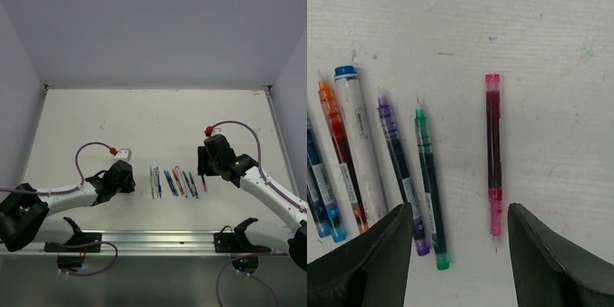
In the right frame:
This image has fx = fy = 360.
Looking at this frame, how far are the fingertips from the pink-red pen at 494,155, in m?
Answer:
approx. 0.096 m
